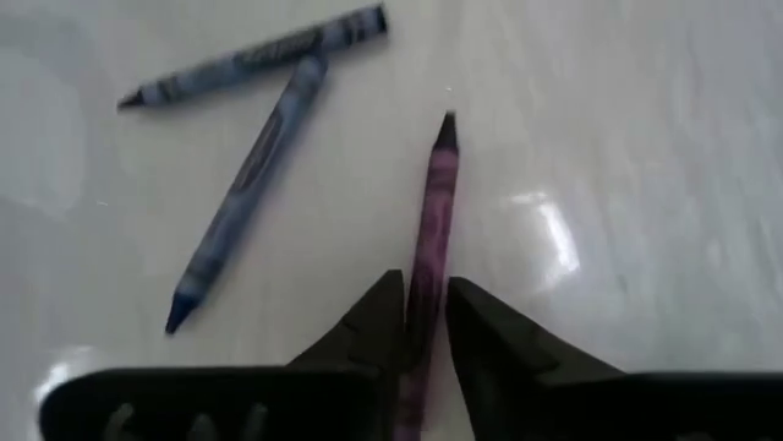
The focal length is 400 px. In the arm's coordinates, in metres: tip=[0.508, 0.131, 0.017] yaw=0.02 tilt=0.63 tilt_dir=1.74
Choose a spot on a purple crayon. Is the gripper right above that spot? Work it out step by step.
Purple crayon: at (431, 208)
Going straight down, the gripper lands at: (433, 289)
Error right in the image ≈ 0.000 m
Error up in the image ≈ 0.016 m
Image right, in the arm's axes = (cos(yaw), sin(yaw)) = (cos(0.02), sin(0.02)) = (1.000, 0.020)
Image up, in the arm's axes = (-sin(yaw), cos(yaw)) = (-0.020, 1.000)
Move = error right × image right + error up × image up = 0.000 × (1.000, 0.020) + 0.016 × (-0.020, 1.000) = (0.000, 0.016) m
New position = tip + move = (0.508, 0.131) + (0.000, 0.016) = (0.508, 0.147) m
Length of the move = √(0.000² + 0.016²) = 0.016 m
Lined up (within 0.02 m)? 0.016 < 0.02, so yes
